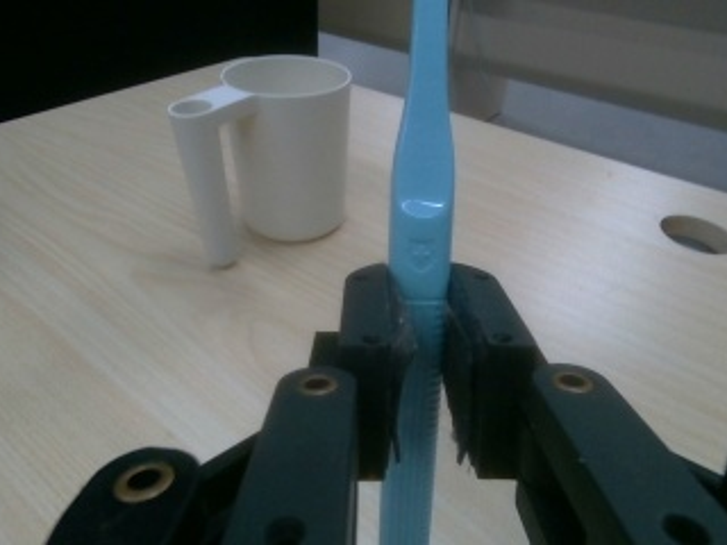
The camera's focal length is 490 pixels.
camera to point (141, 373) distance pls 0.235 meters
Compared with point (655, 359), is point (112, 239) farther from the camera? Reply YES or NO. YES
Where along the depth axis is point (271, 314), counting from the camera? 0.268 meters
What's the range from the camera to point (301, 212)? 0.301 meters
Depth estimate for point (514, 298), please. 0.282 meters
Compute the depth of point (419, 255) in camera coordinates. 0.083 meters
